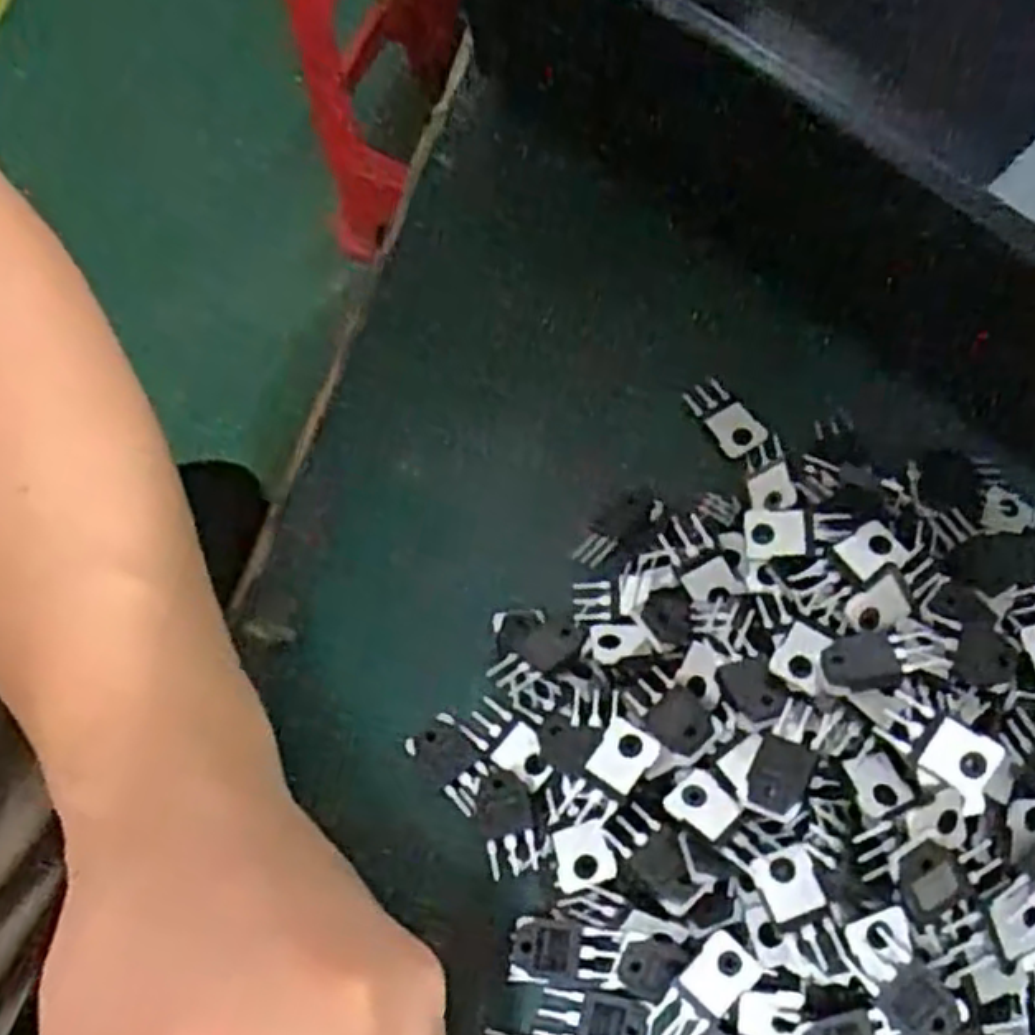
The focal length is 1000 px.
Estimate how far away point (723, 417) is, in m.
0.327
